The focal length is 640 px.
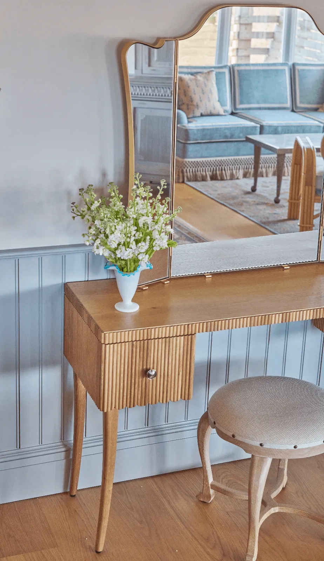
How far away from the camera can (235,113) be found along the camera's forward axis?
2.09 m

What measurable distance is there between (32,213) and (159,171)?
1.41ft

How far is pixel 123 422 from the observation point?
2395 millimetres

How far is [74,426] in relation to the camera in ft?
7.30

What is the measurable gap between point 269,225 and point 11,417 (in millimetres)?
1122

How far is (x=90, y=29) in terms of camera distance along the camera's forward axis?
1.93 m

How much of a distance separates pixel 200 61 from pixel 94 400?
3.62 feet

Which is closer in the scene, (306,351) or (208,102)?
(208,102)

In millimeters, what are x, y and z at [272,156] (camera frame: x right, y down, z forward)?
(379, -424, 2188)

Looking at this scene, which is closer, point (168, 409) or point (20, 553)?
point (20, 553)

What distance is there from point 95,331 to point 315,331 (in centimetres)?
111

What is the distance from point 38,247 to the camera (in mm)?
2096

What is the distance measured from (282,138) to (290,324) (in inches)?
29.7

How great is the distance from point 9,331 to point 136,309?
48cm

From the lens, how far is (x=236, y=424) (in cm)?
196

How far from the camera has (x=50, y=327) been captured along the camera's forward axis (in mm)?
2186

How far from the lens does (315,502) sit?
7.70 feet

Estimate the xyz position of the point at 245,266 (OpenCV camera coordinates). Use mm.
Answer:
(301, -51, 2301)

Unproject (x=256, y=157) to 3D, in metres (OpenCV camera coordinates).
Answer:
(0.32, -0.42, 2.16)

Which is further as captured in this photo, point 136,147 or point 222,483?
point 222,483

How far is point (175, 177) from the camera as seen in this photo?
6.82 ft
